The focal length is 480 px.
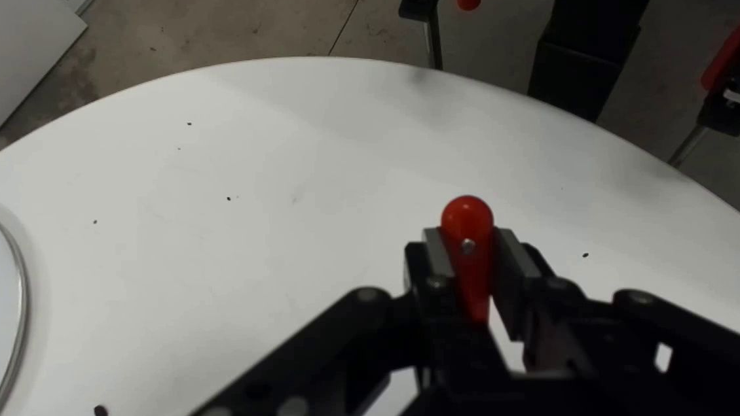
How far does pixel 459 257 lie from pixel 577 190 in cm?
19.4

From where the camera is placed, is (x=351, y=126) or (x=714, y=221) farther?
(x=351, y=126)

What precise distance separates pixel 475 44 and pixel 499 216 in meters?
0.983

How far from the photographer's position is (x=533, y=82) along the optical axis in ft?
1.757

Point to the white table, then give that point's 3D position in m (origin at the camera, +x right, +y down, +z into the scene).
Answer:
(326,162), at (-0.033, -0.035, 0.367)

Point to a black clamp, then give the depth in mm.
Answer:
(735, 103), 274 mm

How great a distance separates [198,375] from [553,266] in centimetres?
25.3

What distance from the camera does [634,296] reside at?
0.401ft

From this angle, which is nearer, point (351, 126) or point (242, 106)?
point (351, 126)

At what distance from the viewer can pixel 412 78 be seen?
372 mm

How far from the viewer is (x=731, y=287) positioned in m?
0.284

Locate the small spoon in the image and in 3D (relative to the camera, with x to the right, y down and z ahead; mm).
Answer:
(468, 218), at (33, 4, 161)

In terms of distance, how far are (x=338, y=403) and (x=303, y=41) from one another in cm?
133.2

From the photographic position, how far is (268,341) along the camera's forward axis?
335 mm

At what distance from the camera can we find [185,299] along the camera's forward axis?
0.358 metres

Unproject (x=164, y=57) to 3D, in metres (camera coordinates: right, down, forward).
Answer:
(-0.599, -0.440, 1.415)

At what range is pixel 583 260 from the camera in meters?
0.306

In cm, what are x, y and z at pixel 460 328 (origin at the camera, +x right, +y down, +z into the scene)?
(1.9, 2.6, 10.2)

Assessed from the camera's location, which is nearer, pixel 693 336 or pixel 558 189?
pixel 693 336

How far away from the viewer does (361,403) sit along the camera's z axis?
11.6cm
